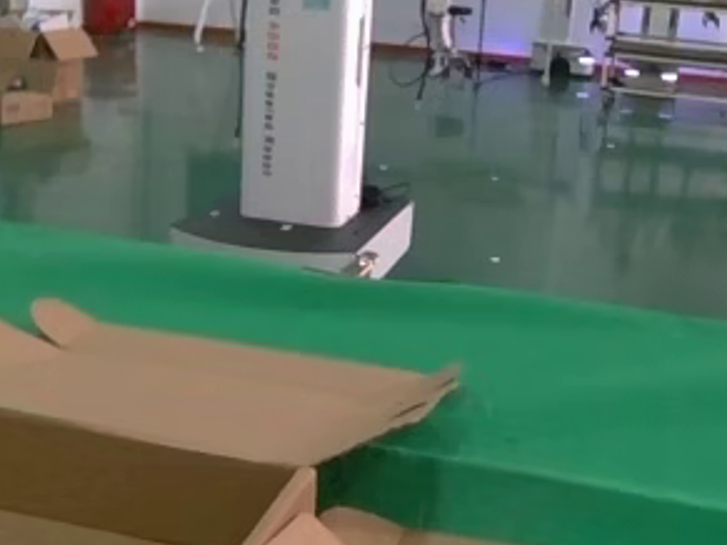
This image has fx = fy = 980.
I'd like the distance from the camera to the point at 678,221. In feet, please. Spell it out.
twelve feet
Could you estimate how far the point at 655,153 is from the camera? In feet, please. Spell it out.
fifteen feet
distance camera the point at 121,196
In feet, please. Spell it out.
thirteen feet
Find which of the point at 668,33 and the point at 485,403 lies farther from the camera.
the point at 668,33
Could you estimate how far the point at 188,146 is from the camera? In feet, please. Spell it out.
fifteen feet
